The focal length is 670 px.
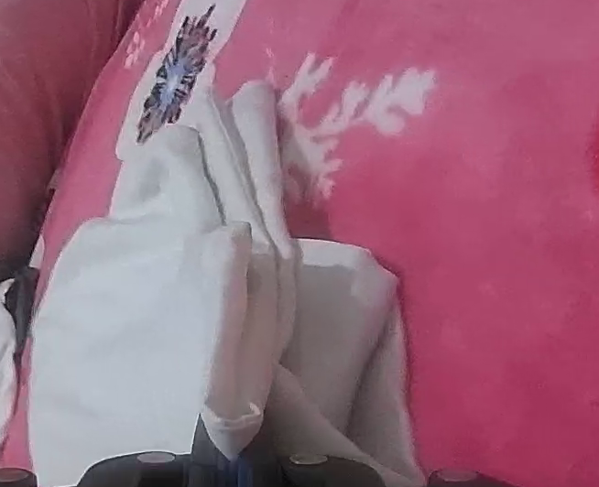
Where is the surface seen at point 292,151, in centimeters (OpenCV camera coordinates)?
(-0.3, -3.8, 28.2)

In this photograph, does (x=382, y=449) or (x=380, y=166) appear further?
(x=380, y=166)

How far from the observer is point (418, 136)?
0.21 meters

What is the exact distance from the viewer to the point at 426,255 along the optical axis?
0.18 m

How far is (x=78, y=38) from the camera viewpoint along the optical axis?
765 mm

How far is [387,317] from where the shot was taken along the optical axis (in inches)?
6.68

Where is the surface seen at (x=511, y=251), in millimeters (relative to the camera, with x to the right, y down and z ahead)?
(49, 2, 153)

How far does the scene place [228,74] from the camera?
432 mm

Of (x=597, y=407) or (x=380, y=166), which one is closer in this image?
(x=597, y=407)

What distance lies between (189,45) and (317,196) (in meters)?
0.34

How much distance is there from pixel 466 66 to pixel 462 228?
0.06 metres

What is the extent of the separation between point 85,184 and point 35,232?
23.3 centimetres

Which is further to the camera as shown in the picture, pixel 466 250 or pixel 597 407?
pixel 466 250

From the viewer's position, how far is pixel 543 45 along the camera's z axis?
17.3 cm

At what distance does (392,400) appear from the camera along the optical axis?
0.16m

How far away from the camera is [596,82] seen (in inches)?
5.82

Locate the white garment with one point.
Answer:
(147, 295)

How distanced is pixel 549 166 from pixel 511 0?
0.07 meters
